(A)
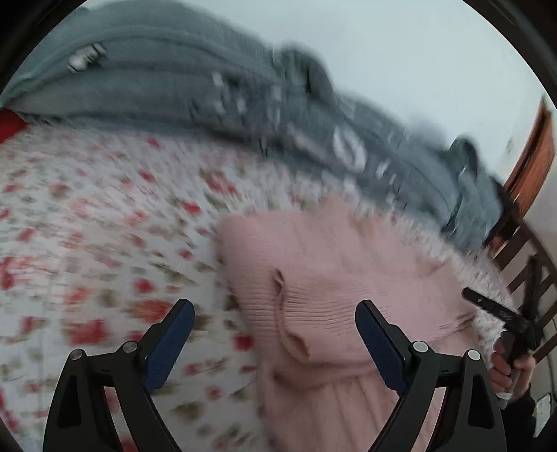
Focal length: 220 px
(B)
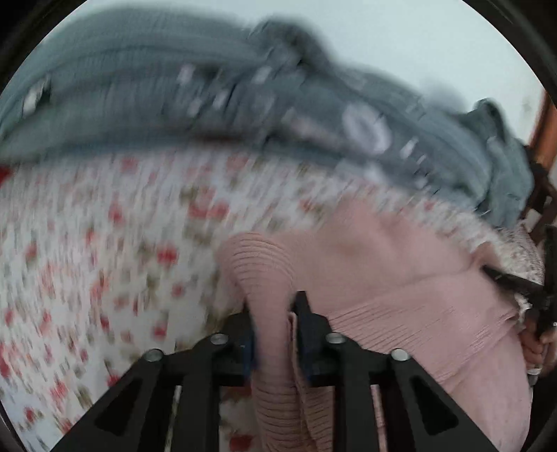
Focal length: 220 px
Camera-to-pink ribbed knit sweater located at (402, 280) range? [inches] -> 6.9
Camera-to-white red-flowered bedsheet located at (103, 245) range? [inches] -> 5.5
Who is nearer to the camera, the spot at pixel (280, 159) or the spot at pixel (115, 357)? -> spot at pixel (115, 357)
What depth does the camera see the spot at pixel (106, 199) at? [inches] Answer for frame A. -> 6.4
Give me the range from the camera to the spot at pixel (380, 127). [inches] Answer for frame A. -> 17.3
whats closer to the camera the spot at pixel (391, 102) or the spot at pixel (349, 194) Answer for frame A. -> spot at pixel (349, 194)
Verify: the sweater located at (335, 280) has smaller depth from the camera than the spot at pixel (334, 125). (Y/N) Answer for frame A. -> Y
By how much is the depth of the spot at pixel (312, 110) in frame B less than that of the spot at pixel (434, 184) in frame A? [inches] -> 7.4
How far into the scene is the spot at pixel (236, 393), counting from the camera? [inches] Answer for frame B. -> 3.7
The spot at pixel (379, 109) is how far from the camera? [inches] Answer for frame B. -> 11.3
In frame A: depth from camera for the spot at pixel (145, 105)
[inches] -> 10.4
